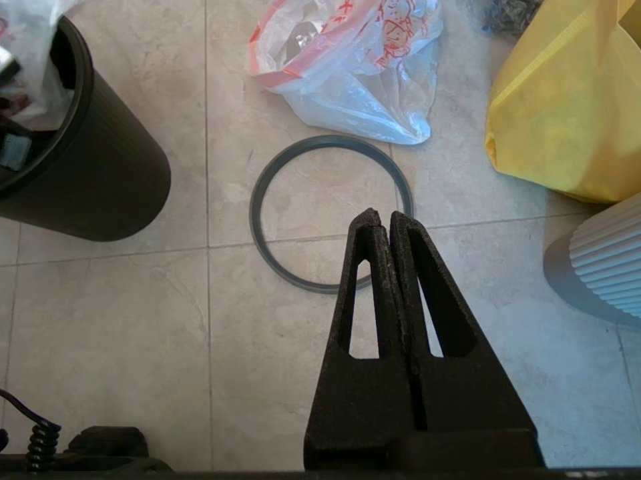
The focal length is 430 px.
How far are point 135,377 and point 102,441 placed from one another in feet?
0.401

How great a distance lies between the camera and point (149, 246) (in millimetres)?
701

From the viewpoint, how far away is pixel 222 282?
0.678m

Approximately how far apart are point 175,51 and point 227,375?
55.7 cm

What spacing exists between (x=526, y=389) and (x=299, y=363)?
33.5cm

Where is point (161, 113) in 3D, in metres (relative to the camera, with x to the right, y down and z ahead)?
(-0.269, -0.215, 0.748)

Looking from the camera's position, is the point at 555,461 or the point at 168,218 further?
the point at 168,218

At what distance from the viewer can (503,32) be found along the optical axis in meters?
0.709

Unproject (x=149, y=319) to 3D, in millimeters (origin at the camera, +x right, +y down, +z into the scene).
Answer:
(-262, 122, 676)

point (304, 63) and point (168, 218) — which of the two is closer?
point (304, 63)

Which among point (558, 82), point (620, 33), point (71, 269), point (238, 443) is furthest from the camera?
point (71, 269)

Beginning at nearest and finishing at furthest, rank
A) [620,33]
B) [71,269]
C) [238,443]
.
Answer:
[620,33]
[238,443]
[71,269]

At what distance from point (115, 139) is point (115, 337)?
0.307 m

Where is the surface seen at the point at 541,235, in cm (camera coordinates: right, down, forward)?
(34.6, -0.7, 64.3)

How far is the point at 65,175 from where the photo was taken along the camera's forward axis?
1.682ft

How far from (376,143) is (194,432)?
1.708 feet

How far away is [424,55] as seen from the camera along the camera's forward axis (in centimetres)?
69.1

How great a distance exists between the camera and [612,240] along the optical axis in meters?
0.448

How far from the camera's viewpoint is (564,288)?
59.3 cm

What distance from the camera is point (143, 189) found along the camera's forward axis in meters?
0.649

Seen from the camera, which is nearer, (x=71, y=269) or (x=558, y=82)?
(x=558, y=82)

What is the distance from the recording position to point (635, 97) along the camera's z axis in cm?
39.3

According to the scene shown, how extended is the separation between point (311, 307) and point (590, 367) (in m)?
0.424
